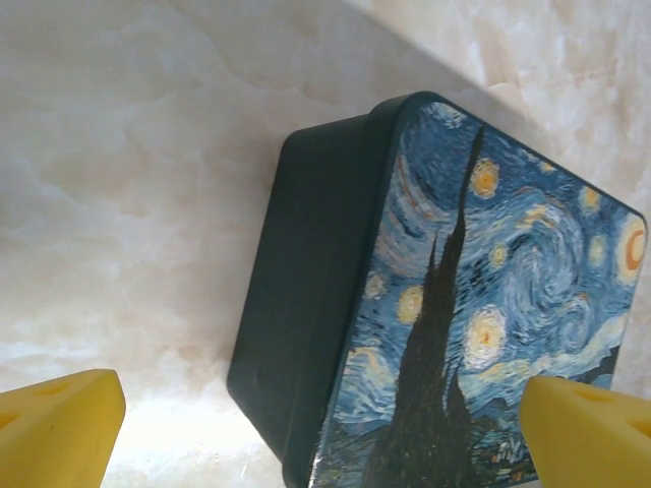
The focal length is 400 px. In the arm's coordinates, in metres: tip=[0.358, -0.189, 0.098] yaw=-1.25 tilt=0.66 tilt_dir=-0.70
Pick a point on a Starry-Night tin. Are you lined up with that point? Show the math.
Starry-Night tin: at (437, 268)
Going straight down, the gripper lands at: (209, 308)
Offset right in the image ~ 0.047 m
Offset up in the image ~ 0.024 m
Image right, in the arm's axes = (cos(yaw), sin(yaw)) = (cos(-1.25), sin(-1.25)) = (0.315, -0.949)
Image up, in the arm's axes = (-sin(yaw), cos(yaw)) = (0.949, 0.315)
Move = offset right * image right + offset up * image up = 0.047 * (0.315, -0.949) + 0.024 * (0.949, 0.315) = (0.038, -0.037) m
New position = tip + move = (0.358, -0.189) + (0.038, -0.037) = (0.396, -0.226) m
Length of the move = sqrt(0.038**2 + (-0.037)**2) = 0.053 m
Lined up (within 0.02 m)? 0.053 >= 0.02, so no
